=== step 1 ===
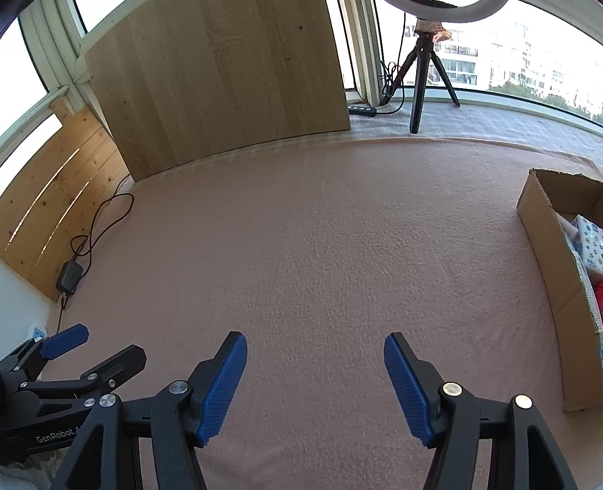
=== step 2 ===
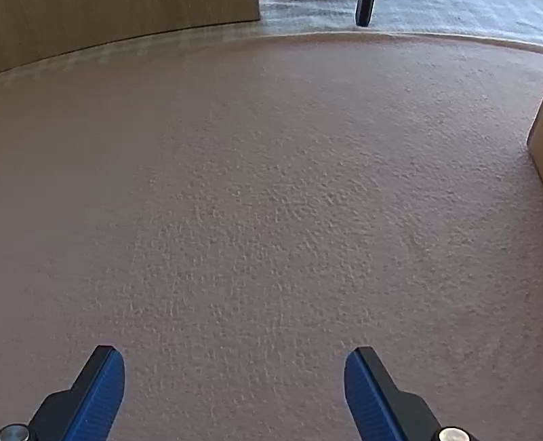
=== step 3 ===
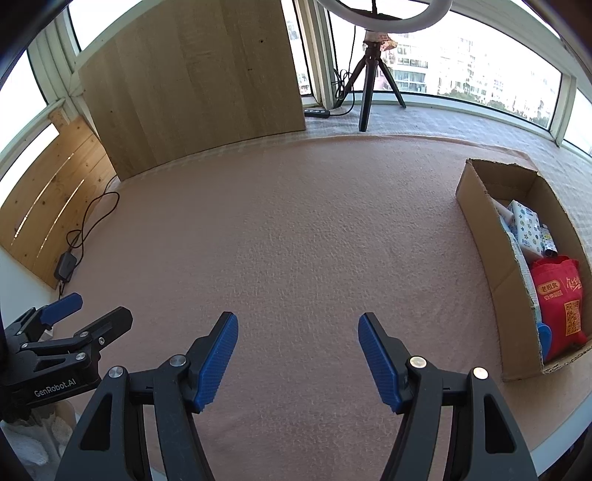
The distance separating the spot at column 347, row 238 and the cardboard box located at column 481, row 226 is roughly 0.166 metres.
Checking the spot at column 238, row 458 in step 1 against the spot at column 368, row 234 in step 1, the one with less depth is the spot at column 238, row 458 in step 1.
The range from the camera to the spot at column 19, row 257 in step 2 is 0.272 metres.
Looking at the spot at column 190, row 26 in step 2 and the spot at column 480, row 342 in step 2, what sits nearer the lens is the spot at column 480, row 342 in step 2.
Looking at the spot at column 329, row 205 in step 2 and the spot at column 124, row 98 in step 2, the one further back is the spot at column 124, row 98 in step 2.
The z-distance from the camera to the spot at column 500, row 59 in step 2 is 0.367 metres.
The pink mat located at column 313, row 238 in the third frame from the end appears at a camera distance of 0.297 metres.
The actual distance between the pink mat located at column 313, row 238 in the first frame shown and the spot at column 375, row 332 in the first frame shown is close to 0.129 metres.
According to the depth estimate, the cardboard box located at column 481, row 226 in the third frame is 0.199 metres from the camera.
